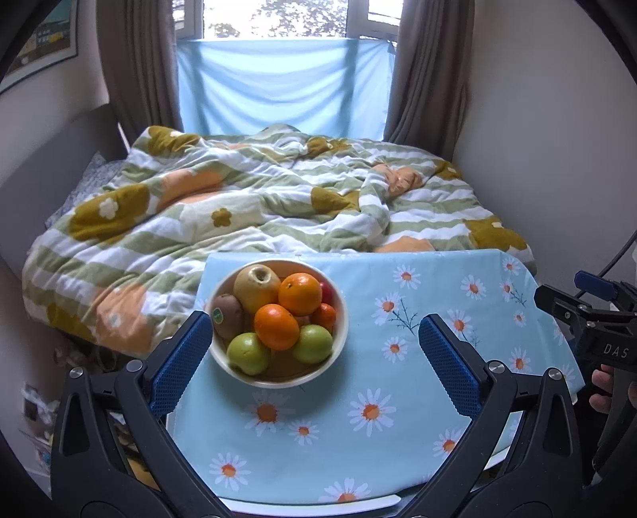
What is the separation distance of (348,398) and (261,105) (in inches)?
59.47

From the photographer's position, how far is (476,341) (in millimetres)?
322

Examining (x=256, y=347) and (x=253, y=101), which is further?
(x=253, y=101)

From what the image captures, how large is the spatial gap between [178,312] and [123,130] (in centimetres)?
134.0

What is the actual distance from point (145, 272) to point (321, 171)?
0.780 metres

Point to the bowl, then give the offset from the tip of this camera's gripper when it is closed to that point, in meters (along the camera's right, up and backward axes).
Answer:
[287, 370], offset (-0.037, -0.130, -0.155)

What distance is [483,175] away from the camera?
3.415ft

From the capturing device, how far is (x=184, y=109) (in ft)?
3.893

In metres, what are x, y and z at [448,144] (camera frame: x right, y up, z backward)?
(0.820, 0.616, -1.278)

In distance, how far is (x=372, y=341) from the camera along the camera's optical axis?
0.330m

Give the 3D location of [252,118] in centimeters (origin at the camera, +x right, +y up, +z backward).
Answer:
(-40.1, 77.4, -135.1)

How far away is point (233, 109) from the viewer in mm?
1295

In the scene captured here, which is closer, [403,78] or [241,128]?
[403,78]

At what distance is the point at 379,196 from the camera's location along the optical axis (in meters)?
0.831

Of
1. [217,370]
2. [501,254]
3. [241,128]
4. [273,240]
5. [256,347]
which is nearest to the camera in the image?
[256,347]

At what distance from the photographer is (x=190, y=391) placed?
253 millimetres

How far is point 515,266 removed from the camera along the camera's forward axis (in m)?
0.433

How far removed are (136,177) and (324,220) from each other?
78.4 cm
